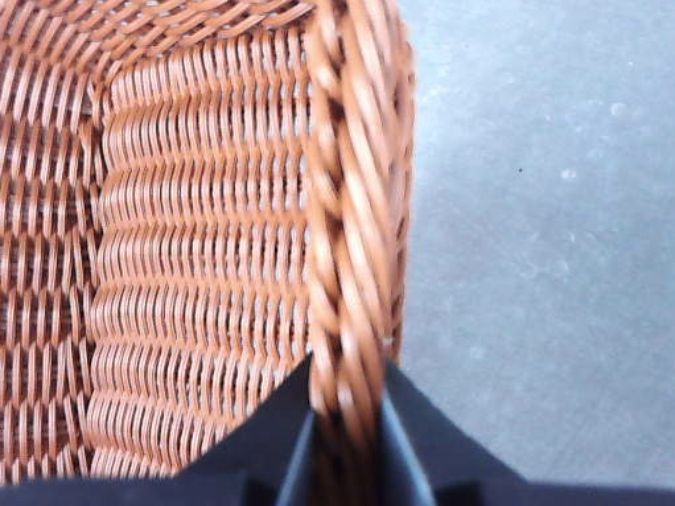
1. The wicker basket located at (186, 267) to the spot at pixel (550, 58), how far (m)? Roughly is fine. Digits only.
0.47
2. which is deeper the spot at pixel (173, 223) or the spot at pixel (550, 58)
spot at pixel (550, 58)
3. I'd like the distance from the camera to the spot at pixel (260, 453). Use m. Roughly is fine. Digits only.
0.09
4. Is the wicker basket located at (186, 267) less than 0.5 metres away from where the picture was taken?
yes
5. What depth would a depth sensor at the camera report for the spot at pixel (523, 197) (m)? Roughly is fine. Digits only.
0.51
